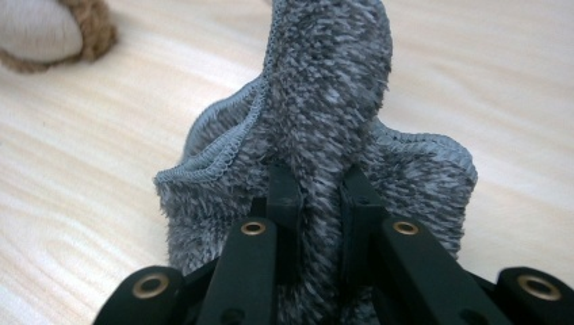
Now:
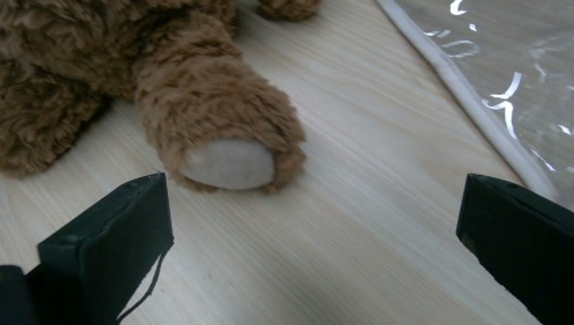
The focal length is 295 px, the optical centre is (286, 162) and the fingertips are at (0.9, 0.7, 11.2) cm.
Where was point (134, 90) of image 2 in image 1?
out of view
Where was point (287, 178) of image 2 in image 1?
[103, 44]
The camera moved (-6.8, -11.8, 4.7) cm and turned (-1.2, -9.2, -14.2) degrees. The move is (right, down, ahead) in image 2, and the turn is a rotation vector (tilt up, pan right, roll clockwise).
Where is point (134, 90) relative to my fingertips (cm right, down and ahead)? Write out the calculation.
Match in image 1: out of view, so can't triangulate
Depth ≈ 18.2 cm
Right of the camera = (x − centre x) × depth ÷ focal length = (134 − 286) × 18.2 ÷ 295 = -9.4 cm
Down from the camera = (y − centre y) × depth ÷ focal length = (90 − 162) × 18.2 ÷ 295 = -4.4 cm
Offset = (right, down, depth) − fingertips = (-9.4, -4.4, 18.2) − (0.9, 0.7, 11.2) = (-10.3, -5.1, 7.0) cm
If I closed now, would that point be between the fingertips? no
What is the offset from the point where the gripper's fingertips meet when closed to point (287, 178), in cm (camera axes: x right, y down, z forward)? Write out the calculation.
Match in image 1: (103, 44)
Lens distortion: small
With the camera's turn undone = (103, 44) rotated by (1.2, 9.2, 14.2) degrees = (193, 12)
Parallax in y = 12 − 178 = -166 px
Pixels from centre = 12 − 162 = -150 px
Depth = (focal length × move down − pixels from centre × move ahead) ÷ parallax = (295 × (-11.8) − (-150) × 4.7) ÷ (-166) = (-3481 − (-705)) ÷ (-166) = -2776 ÷ (-166) = 16.7 cm
Right of the camera = (x − centre x) × depth ÷ focal length = (287 − 286) × 16.7 ÷ 295 = 0.1 cm
Down from the camera = (y − centre y) × depth ÷ focal length = (178 − 162) × 16.7 ÷ 295 = 0.9 cm
Offset = (right, down, depth) − fingertips = (0.1, 0.9, 16.7) − (0.9, 0.7, 11.2) = (-0.8, 0.2, 5.5) cm
If I closed now, would that point be between the fingertips? no
